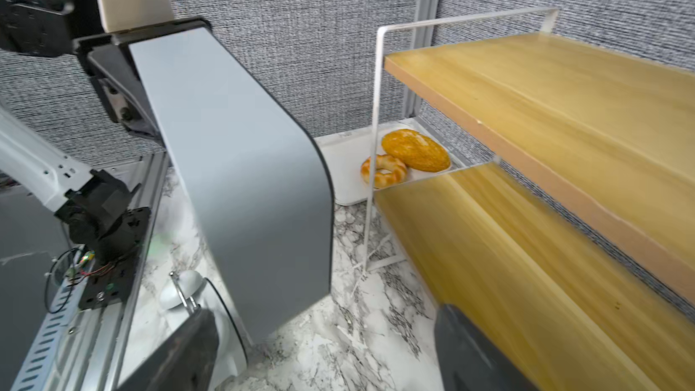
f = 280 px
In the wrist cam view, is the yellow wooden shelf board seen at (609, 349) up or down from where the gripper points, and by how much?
Down by 14.3 centimetres.
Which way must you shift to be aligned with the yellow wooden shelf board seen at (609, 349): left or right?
Right.
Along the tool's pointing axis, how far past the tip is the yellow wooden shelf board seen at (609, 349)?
~8.4 centimetres.
